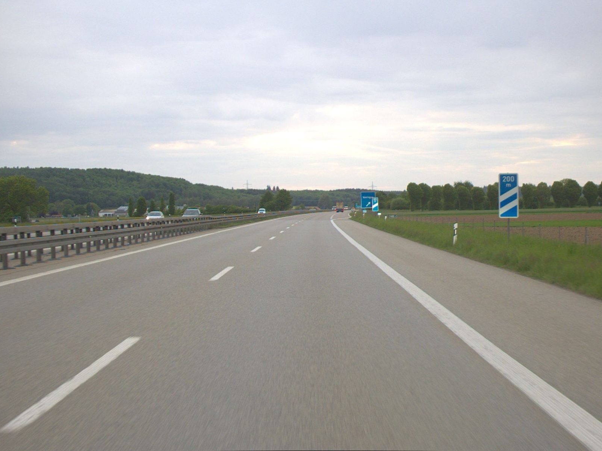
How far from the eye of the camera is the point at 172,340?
14.9m

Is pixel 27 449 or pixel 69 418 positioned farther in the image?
pixel 69 418

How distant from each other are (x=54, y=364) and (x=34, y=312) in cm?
606

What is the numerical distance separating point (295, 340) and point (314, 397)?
4521mm

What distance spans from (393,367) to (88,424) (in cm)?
414

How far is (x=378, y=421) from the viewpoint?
9.31 metres

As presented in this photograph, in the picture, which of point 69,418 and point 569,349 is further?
point 569,349

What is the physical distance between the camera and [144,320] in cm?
1747

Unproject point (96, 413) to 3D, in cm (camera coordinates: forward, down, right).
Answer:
(967, 140, -153)

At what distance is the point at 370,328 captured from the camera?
16517 millimetres

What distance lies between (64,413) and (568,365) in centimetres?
542

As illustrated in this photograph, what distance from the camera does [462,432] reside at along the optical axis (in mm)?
8846

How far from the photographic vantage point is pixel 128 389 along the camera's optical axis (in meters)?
10.9

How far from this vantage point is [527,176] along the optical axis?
43456mm

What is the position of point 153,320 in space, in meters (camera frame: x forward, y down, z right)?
(17.49, 1.28, -2.00)

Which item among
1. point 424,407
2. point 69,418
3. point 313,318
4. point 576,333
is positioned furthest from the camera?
point 313,318

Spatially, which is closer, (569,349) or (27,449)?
(27,449)

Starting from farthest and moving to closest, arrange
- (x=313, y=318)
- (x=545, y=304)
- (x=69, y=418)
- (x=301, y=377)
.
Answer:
(x=545, y=304) > (x=313, y=318) > (x=301, y=377) > (x=69, y=418)

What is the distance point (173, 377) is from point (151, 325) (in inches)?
201

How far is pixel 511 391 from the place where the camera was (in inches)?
425

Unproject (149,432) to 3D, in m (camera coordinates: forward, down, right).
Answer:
(8.81, 1.40, -1.03)

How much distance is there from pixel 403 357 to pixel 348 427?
4457 mm

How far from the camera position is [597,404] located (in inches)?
400
